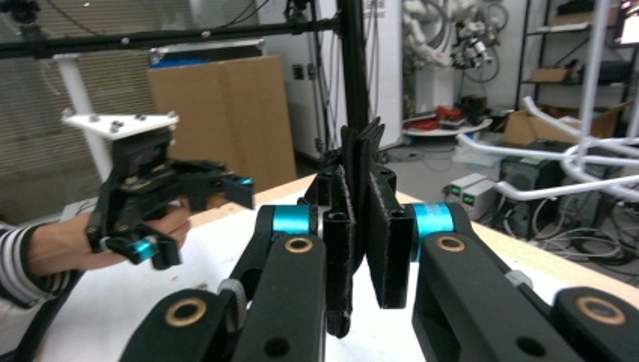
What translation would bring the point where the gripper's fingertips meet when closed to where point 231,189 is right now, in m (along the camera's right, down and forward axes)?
(-0.095, 0.002, 0.209)

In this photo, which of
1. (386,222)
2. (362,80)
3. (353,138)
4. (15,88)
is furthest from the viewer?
(15,88)

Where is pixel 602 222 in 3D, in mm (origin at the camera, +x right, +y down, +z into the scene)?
(1310, 196, 1508)

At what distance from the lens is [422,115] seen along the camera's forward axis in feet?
9.701

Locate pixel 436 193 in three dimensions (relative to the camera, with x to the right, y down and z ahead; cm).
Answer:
(74.4, 8.6, 209.0)

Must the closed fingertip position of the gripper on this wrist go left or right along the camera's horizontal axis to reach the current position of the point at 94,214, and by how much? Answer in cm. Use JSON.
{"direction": "left", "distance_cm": 18.4}

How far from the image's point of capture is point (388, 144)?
267.7cm

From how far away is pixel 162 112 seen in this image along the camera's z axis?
174.1 centimetres

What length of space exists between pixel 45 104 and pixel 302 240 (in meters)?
3.121

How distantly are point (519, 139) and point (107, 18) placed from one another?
3.142m

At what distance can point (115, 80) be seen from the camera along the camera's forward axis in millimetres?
2612

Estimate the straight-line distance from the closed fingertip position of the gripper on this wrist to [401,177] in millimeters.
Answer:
2342

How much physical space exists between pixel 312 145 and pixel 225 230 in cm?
192.4

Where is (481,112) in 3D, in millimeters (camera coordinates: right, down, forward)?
(1502, -630, 3030)

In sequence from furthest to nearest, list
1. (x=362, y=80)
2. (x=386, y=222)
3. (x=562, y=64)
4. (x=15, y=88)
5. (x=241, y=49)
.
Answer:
(x=562, y=64), (x=15, y=88), (x=241, y=49), (x=362, y=80), (x=386, y=222)

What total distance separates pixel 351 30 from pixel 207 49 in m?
1.042

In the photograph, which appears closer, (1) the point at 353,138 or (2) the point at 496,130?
(1) the point at 353,138

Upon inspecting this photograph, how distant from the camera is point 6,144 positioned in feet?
7.624

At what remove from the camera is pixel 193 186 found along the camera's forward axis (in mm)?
315

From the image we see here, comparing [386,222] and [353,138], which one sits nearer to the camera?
[386,222]

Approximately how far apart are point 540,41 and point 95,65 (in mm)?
3651

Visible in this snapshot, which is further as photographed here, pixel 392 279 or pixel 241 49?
pixel 241 49

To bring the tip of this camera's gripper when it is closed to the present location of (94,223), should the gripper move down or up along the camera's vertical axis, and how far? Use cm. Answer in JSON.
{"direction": "down", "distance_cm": 2.6}

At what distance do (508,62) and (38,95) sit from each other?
3850mm

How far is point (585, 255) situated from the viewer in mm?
1332

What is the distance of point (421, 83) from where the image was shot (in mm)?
3021

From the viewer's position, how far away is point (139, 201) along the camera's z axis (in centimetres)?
28.1
